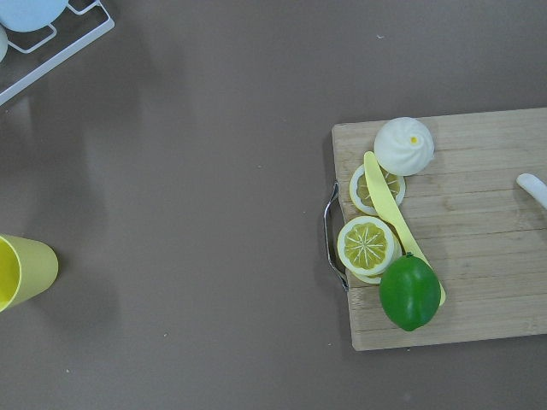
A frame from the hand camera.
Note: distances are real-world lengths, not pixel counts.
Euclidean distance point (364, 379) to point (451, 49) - 15.2 in.
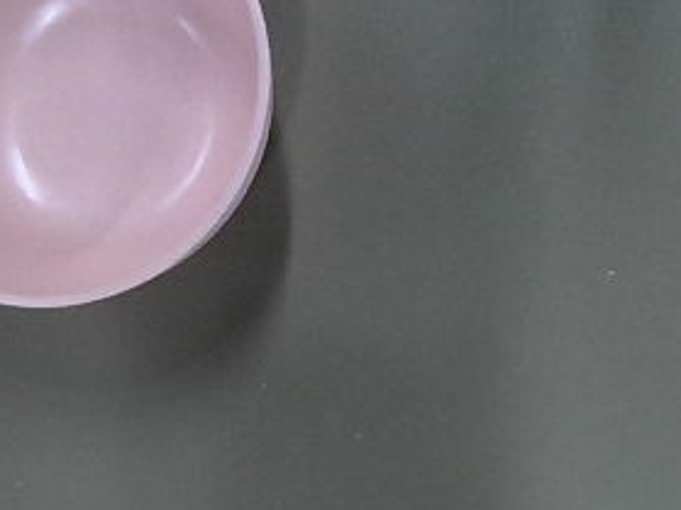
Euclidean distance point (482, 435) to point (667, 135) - 4.6 in.
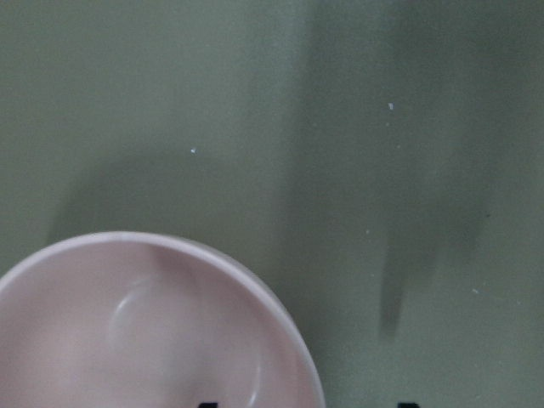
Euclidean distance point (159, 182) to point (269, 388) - 4.3 in.
